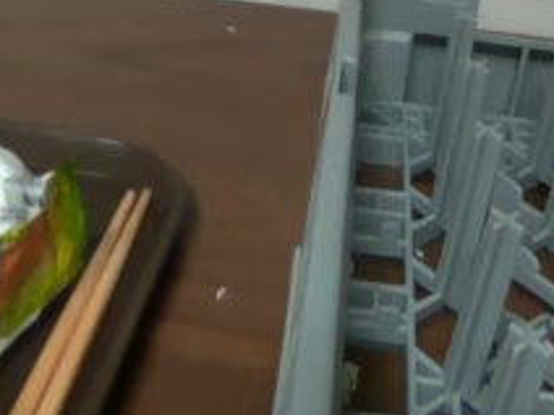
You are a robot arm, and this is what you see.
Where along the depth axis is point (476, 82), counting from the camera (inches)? 15 inches or so.
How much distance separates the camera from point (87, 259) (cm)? I'd estimate 36 centimetres.
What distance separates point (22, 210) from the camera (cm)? Around 33 centimetres.
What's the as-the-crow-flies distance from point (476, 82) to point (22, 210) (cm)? I'd say 20 centimetres.
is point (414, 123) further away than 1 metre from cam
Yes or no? no
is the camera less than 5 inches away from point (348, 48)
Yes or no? no
